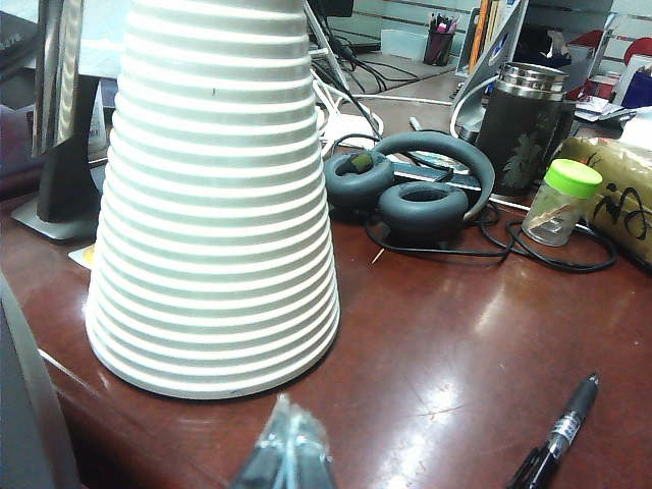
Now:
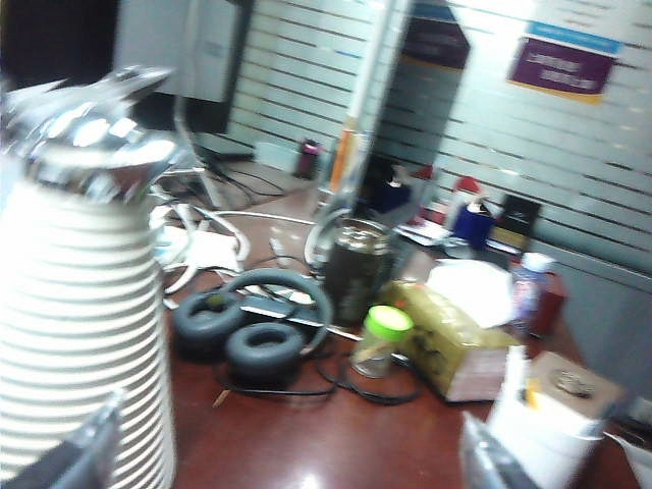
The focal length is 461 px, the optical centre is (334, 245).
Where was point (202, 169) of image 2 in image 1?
[330, 51]
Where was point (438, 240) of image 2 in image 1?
[609, 114]
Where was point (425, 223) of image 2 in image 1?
[590, 99]
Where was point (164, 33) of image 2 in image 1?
out of view
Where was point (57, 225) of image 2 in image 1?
out of view
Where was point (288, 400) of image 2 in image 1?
[453, 262]
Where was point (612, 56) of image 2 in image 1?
out of view
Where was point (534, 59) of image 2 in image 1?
out of view
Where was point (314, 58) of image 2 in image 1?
out of view
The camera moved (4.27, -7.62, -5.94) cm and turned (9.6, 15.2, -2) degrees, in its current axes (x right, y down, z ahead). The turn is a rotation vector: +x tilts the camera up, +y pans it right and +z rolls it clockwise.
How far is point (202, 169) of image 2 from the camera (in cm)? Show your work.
In image 1: (330, 51)
Lens distortion: small
With the camera's turn undone = (330, 51) rotated by (-9.6, -15.2, 2) degrees = (213, 130)
Parallax in y = 130 − 169 = -39 px
Pixels from centre = 130 − 245 = -115 px
Depth = (focal length × move down − pixels from centre × move ahead) ÷ parallax = (461 × (-7.62) − (-115) × (-5.94)) ÷ (-39) = (-3512.82 − 683.1) ÷ (-39) = -4195.92 ÷ (-39) = 107.6 cm
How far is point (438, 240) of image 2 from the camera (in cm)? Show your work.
In image 1: (609, 114)
Lens distortion: small
With the camera's turn undone = (609, 114) rotated by (-9.6, -15.2, 2) degrees = (460, 211)
Parallax in y = 211 − 240 = -29 px
Pixels from centre = 211 − 245 = -34 px
Depth = (focal length × move down − pixels from centre × move ahead) ÷ parallax = (461 × (-7.62) − (-34) × (-5.94)) ÷ (-29) = (-3512.82 − 201.96) ÷ (-29) = -3714.78 ÷ (-29) = 128.1 cm
